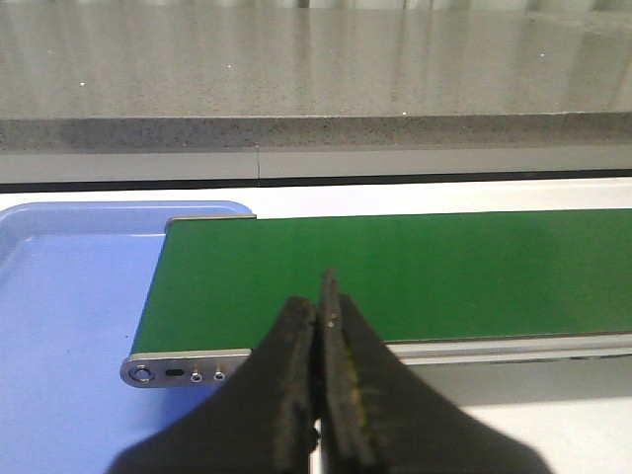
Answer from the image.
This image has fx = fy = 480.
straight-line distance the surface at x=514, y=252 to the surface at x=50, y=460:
37.1 centimeters
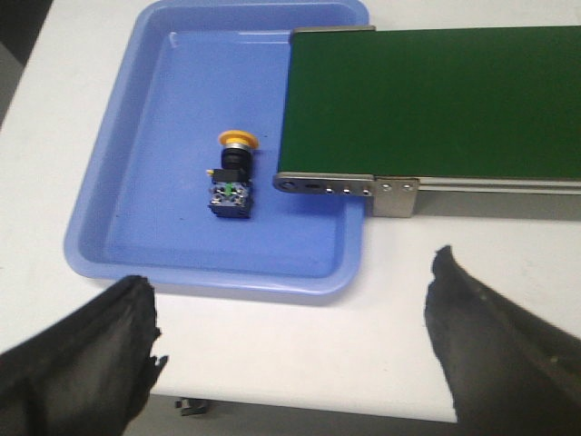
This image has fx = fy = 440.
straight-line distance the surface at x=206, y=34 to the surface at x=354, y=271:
33.5 centimeters
